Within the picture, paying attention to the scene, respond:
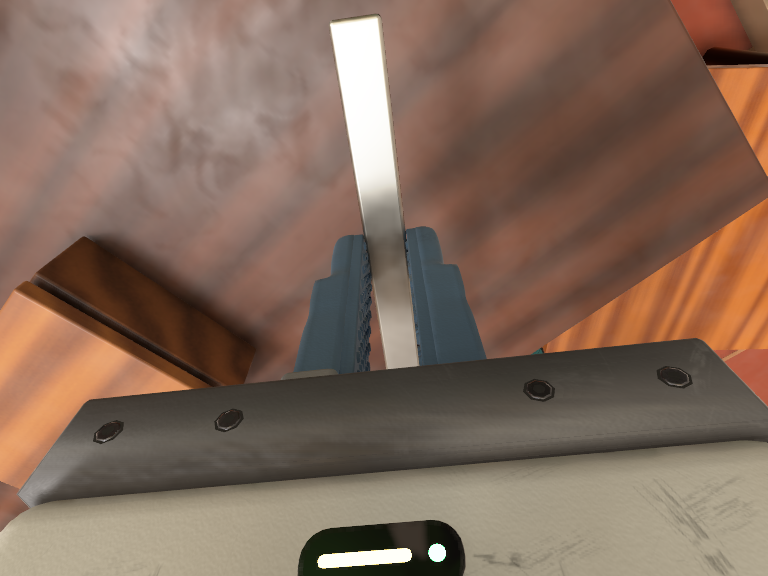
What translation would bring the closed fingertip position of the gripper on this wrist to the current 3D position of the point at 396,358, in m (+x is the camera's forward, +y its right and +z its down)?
(0.024, 0.004, 0.042)

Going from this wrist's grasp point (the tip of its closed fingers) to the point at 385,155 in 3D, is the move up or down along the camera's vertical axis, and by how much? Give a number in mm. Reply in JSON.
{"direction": "up", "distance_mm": 30}

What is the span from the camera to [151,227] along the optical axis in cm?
29.0

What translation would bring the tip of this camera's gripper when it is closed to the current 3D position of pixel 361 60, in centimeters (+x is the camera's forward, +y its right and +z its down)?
(-3.7, -0.8, -5.3)

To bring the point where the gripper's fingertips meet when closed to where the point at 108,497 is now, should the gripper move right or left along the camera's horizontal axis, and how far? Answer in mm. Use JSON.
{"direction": "left", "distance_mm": 41}

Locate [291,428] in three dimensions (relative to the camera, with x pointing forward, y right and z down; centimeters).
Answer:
(7.0, -1.5, 2.2)

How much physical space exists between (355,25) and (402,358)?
0.401 ft

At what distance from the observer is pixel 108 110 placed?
0.251 meters

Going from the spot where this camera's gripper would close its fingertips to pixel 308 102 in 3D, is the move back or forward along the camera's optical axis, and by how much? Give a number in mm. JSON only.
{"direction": "forward", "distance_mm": 86}

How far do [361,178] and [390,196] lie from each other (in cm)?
1.1

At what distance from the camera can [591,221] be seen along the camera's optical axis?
0.953ft

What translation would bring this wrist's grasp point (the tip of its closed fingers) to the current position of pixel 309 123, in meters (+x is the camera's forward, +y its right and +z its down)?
(0.092, -0.045, -0.083)

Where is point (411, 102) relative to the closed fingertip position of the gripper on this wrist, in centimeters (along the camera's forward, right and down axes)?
(8.7, 1.4, -9.3)

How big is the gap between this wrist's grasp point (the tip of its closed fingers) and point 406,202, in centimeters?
12.7

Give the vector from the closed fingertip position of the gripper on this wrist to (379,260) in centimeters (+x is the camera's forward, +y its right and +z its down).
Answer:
(-0.2, -0.3, 0.2)

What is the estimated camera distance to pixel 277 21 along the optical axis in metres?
0.229

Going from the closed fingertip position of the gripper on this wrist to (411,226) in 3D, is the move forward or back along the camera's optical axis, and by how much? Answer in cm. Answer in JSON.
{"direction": "forward", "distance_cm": 12.8}

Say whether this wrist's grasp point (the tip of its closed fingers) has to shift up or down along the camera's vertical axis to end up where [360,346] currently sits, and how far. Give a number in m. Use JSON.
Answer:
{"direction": "down", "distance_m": 0.027}

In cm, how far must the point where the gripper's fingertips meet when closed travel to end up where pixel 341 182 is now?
12.7
